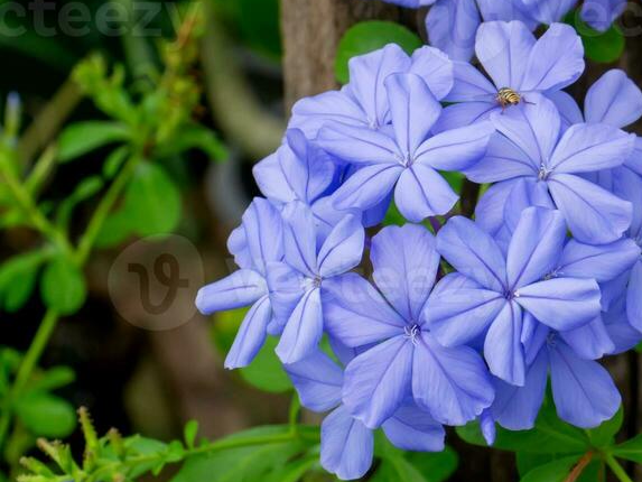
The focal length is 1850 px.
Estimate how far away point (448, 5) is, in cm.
34.6
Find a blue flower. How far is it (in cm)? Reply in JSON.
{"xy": [403, 339], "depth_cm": 31.4}
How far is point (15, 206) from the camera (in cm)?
42.9
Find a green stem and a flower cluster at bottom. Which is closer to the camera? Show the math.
Green stem: at (104, 211), depth: about 42.5 cm
Flower cluster at bottom: at (457, 272), depth: about 31.3 cm
Depths: 31.3 < 42.5
Closer: flower cluster at bottom
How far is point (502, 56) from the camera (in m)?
0.332
